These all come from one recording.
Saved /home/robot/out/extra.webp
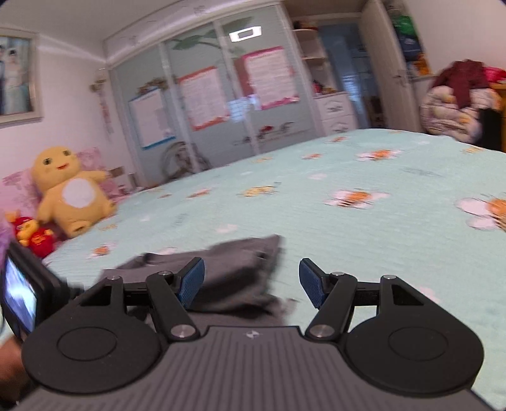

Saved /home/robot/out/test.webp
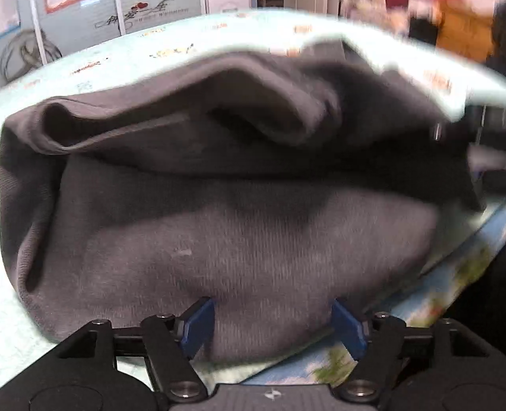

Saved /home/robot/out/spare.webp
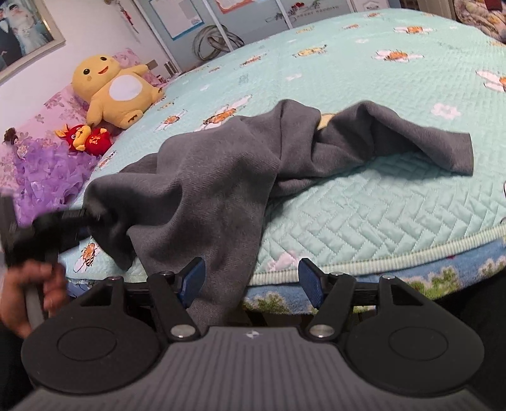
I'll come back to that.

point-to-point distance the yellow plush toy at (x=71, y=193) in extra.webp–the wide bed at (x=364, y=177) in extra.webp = 1412 mm.
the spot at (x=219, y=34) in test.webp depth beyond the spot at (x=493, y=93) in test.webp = 372 mm.
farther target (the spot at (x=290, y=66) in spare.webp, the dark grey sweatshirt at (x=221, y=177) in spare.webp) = The spot at (x=290, y=66) in spare.webp.
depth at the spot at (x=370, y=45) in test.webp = 609 mm.
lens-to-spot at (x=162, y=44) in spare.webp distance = 2024 mm.
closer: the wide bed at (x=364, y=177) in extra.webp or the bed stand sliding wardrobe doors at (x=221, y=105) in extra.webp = The wide bed.
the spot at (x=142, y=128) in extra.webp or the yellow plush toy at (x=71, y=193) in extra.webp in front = The yellow plush toy at (x=71, y=193) in extra.webp.
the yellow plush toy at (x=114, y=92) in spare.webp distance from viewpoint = 1073 mm.
